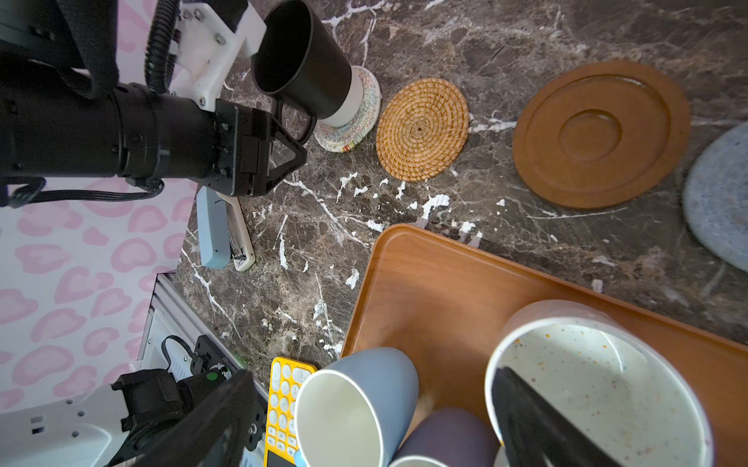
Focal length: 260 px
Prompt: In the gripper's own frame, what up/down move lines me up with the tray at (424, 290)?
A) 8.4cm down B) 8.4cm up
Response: A)

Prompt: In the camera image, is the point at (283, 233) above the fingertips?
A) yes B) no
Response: A)

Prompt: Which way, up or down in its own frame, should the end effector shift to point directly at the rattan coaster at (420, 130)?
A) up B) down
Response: A)

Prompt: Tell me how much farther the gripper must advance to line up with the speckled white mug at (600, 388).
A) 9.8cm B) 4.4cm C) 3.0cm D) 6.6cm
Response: D)

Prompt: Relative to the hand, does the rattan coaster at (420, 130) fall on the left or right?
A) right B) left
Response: A)

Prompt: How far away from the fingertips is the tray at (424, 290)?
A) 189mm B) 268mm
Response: A)

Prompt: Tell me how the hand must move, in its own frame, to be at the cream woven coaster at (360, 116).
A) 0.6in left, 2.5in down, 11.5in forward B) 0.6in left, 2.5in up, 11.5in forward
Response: B)

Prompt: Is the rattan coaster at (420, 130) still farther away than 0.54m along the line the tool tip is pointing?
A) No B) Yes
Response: A)

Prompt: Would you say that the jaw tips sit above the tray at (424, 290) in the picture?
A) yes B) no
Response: B)

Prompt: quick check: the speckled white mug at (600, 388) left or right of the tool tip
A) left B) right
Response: B)

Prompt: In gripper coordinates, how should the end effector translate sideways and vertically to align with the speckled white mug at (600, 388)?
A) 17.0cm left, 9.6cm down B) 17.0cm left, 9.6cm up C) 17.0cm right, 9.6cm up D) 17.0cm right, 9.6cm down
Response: D)

